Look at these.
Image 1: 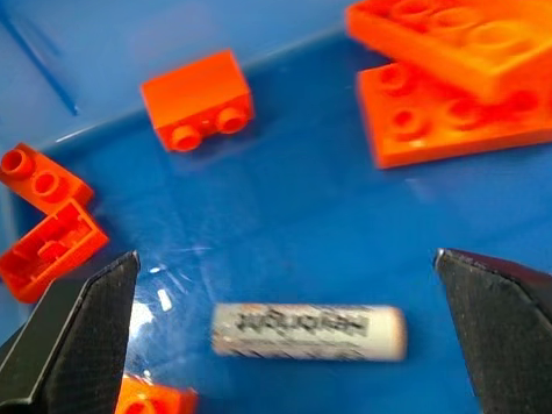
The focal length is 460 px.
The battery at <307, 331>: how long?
0.053m end to end.
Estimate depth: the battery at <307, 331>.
0.127m or so.
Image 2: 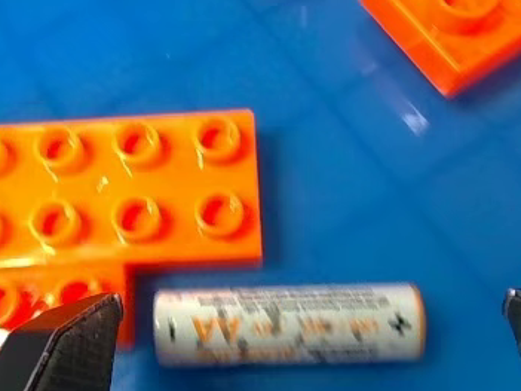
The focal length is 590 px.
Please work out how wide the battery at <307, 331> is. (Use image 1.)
Around 0.015m, I'd say.
